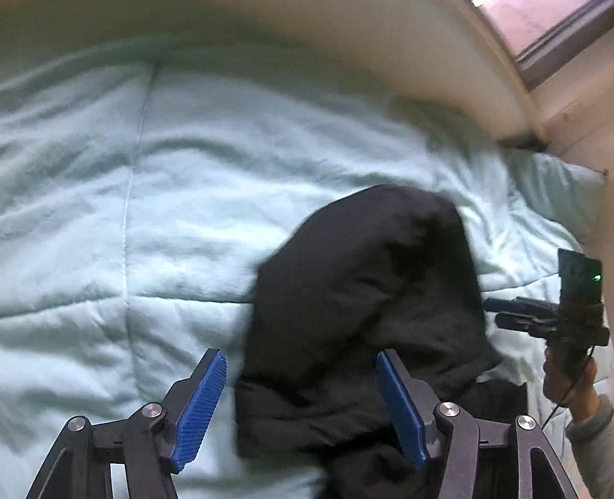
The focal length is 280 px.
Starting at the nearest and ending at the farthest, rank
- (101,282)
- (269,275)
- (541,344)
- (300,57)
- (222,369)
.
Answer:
(222,369)
(101,282)
(269,275)
(300,57)
(541,344)

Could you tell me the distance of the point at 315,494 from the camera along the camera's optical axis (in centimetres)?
14.6

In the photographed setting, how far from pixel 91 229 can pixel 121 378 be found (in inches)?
3.59

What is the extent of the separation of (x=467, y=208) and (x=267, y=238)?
37.3 centimetres

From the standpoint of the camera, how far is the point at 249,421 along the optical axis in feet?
0.464

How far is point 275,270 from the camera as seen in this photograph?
0.183 meters

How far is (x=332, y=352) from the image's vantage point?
168 mm

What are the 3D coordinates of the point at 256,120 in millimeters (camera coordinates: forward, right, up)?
(243, -47, 122)

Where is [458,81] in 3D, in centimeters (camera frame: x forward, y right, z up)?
(40.9, 28.3, 32.5)

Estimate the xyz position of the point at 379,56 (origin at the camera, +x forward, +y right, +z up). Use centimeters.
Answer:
(36.2, 11.3, 30.9)

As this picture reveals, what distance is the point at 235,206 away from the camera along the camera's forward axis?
206 mm

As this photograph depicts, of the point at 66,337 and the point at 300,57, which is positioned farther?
the point at 300,57

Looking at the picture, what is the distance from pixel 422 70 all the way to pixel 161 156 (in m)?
0.442

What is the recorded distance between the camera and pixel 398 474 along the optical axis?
0.513ft

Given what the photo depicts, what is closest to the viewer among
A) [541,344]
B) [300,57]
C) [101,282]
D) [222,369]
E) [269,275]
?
[222,369]

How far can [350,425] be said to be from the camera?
15.5cm

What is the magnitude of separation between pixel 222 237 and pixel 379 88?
35.9 centimetres

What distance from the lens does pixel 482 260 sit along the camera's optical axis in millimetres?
397

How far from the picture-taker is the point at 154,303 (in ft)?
0.479

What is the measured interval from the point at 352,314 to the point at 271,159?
0.492ft

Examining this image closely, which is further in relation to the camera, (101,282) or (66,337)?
(101,282)

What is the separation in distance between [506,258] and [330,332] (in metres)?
0.512
